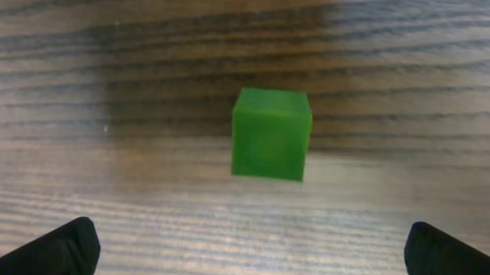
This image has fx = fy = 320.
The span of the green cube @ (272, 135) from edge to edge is 25 millimetres.
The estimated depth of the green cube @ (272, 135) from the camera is 104 millimetres.
